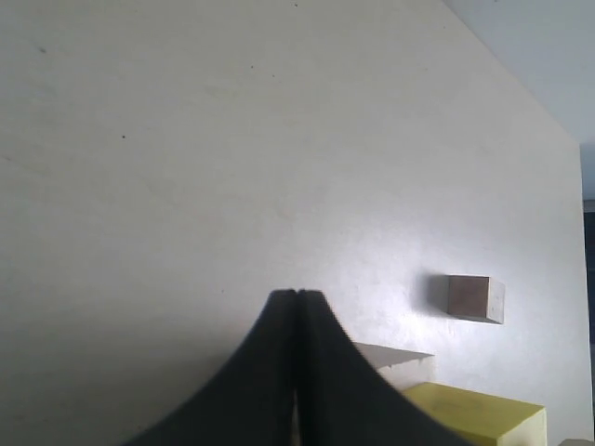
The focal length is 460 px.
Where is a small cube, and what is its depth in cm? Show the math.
Location: (476, 296)
Edge pixels: (449, 298), (503, 300)
Size in the image = sqrt((503 - 449)^2 + (300 - 298)^2) = 54 px
Physical size: about 5.3 cm
Distance = focal length * physical size / size in the image = 460 * 5.3 / 54 = 45.1 cm
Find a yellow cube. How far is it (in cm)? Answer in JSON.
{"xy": [488, 420], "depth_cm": 19.2}
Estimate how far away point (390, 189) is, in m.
0.397
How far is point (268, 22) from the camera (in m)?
0.303
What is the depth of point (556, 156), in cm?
79.9
